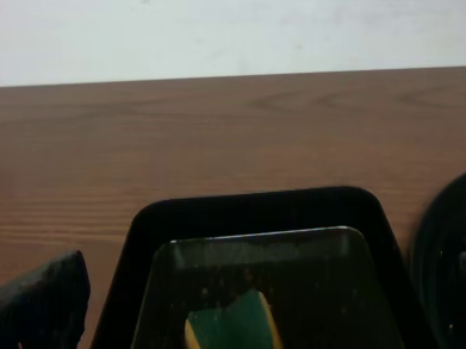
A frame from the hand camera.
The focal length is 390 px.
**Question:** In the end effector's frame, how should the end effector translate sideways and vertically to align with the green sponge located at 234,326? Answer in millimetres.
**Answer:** left by 18 mm; down by 124 mm

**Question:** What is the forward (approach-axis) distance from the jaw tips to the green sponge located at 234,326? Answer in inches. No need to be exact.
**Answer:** approximately 3 in

